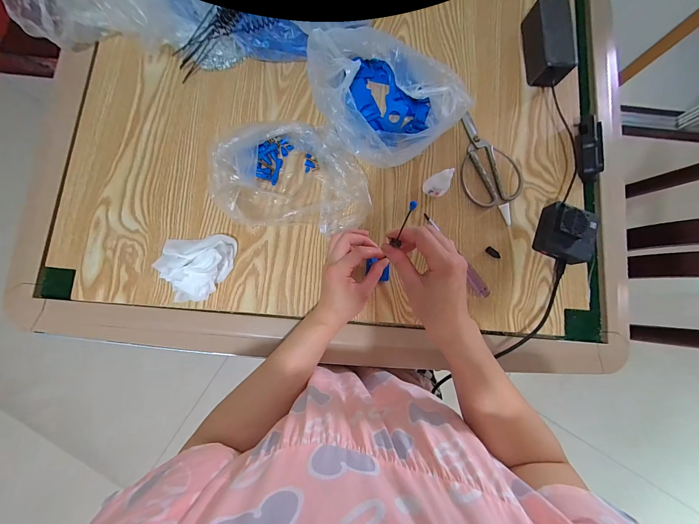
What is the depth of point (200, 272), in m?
0.38
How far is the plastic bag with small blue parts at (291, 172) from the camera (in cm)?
41.3
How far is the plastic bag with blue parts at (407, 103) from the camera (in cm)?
42.6
